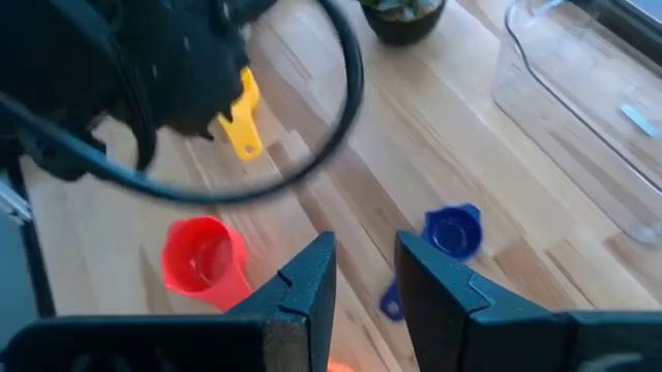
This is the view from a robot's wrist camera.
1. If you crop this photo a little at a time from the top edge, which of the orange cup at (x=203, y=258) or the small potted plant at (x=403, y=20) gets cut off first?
The small potted plant
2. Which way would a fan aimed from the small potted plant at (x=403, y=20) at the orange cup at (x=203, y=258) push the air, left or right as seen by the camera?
Left
